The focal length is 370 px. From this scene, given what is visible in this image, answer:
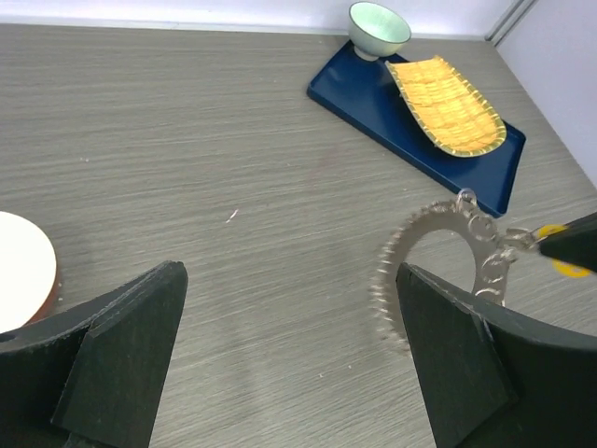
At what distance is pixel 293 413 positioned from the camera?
13.82 inches

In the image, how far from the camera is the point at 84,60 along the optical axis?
1.552ft

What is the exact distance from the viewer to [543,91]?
2.494 ft

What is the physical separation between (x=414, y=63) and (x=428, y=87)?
0.169ft

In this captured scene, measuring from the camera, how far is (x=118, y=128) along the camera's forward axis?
1.446 feet

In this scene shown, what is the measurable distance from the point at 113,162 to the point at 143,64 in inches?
6.61

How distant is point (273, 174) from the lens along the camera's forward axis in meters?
0.474

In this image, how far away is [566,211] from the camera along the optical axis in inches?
24.06

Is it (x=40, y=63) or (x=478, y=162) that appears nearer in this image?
(x=40, y=63)

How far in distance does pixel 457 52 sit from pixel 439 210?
1.967 ft

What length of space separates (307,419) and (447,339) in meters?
0.297

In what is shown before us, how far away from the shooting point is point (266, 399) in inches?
13.81

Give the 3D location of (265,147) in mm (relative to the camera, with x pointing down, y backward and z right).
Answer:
(-104, -490, -45)

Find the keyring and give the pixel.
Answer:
(422,245)

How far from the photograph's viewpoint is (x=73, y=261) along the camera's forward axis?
358mm

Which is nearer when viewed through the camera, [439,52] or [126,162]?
[126,162]

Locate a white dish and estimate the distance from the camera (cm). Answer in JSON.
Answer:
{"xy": [19, 271], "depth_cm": 29.6}

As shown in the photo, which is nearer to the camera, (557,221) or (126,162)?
(126,162)

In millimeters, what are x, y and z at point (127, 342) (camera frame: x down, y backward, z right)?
(31, -97, -46)
